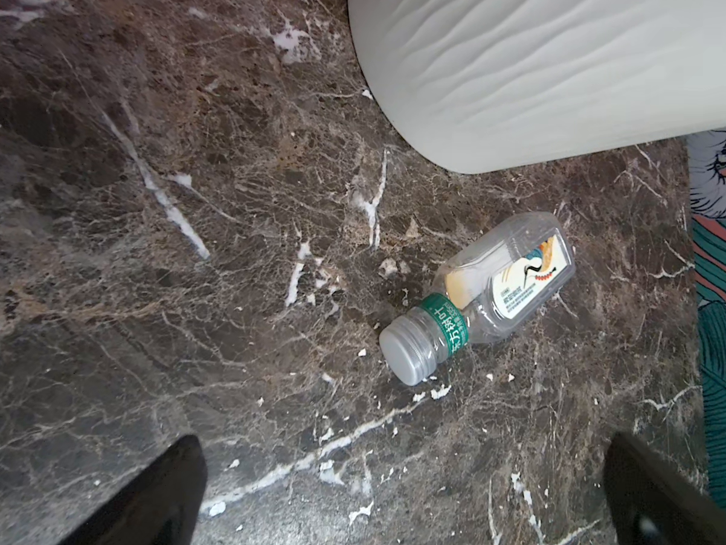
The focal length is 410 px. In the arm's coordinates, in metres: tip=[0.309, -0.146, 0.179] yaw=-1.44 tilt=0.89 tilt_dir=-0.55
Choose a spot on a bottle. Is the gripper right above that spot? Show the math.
Bottle: at (504, 276)
Where the gripper would land: (209, 369)
Offset right in the image ≈ 0.173 m
Offset up in the image ≈ 0.050 m
Image right, in the arm's axes = (cos(yaw), sin(yaw)) = (cos(-1.44), sin(-1.44)) = (0.130, -0.991)
Image up, in the arm's axes = (-sin(yaw), cos(yaw)) = (0.991, 0.130)
Move = offset right * image right + offset up * image up = 0.173 * (0.130, -0.991) + 0.050 * (0.991, 0.130) = (0.072, -0.165) m
New position = tip + move = (0.309, -0.146) + (0.072, -0.165) = (0.381, -0.311) m
Distance to move = sqrt(0.072^2 + (-0.165)^2) = 0.180 m
Lined up (within 0.02 m)? 0.180 >= 0.02, so no
